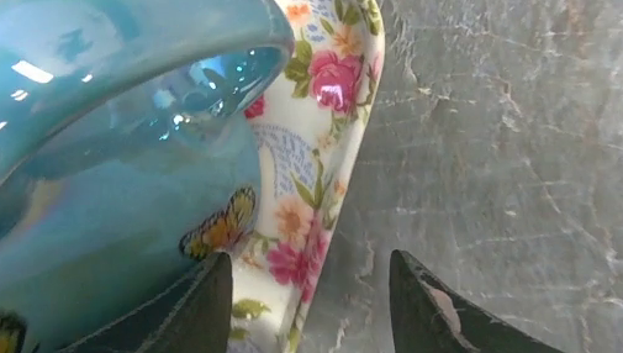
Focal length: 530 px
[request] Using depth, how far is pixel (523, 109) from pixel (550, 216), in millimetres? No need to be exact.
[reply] around 30 mm
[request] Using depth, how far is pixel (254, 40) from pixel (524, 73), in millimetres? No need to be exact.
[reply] around 73 mm
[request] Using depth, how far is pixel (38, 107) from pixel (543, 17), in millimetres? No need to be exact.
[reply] around 113 mm
